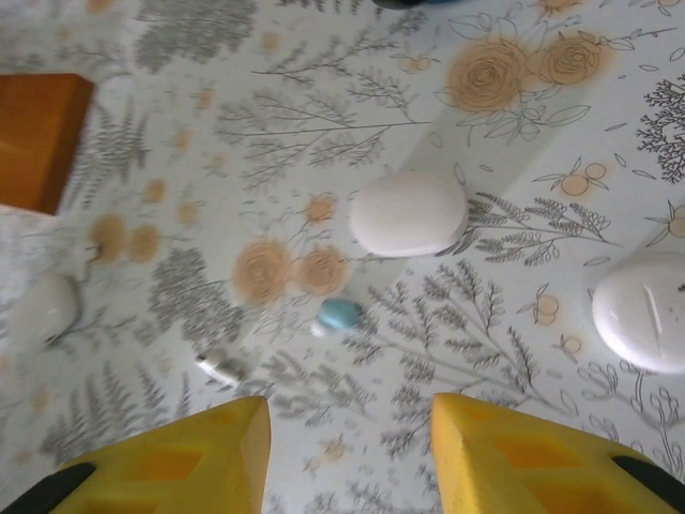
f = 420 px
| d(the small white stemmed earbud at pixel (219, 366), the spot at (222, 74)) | 208 mm. |
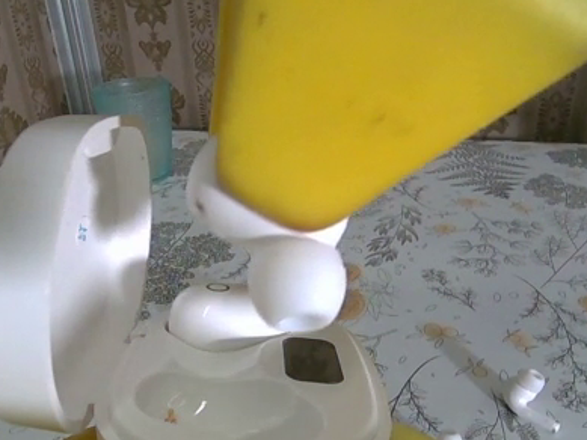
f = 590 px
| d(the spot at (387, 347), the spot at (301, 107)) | 315 mm. |
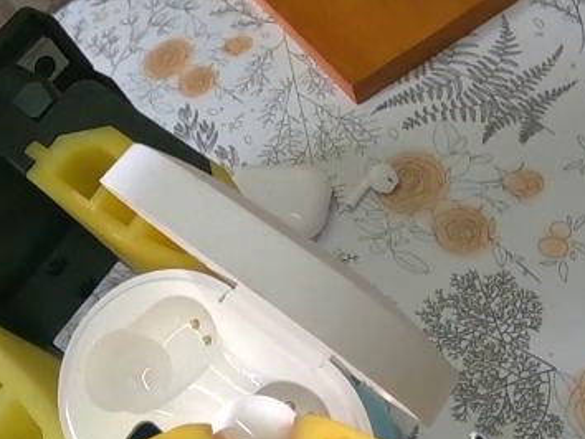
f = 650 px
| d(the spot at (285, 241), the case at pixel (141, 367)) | 48 mm. |
